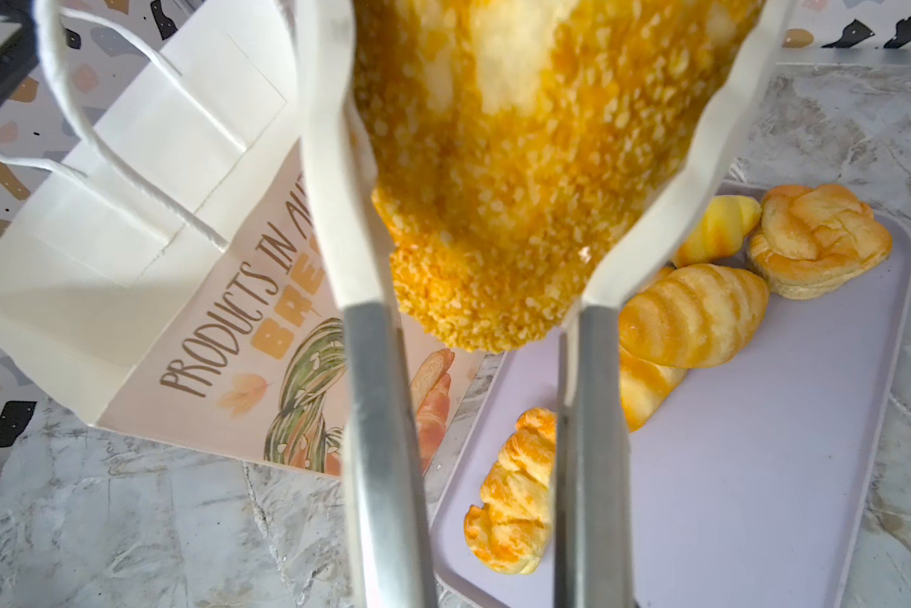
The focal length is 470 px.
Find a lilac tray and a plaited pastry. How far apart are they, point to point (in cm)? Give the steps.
Lilac tray: at (752, 456), depth ≈ 33.9 cm
Plaited pastry: at (822, 241), depth ≈ 34.4 cm
Offset across the image ≈ 15.6 cm
Depth offset = 34.4 - 33.9 = 0.5 cm
Distance = sqrt(offset across the image^2 + depth offset^2) = sqrt(15.6^2 + 0.5^2) = 15.6 cm
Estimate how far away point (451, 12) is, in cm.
7.5
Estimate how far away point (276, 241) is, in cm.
19.4
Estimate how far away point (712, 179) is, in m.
0.077
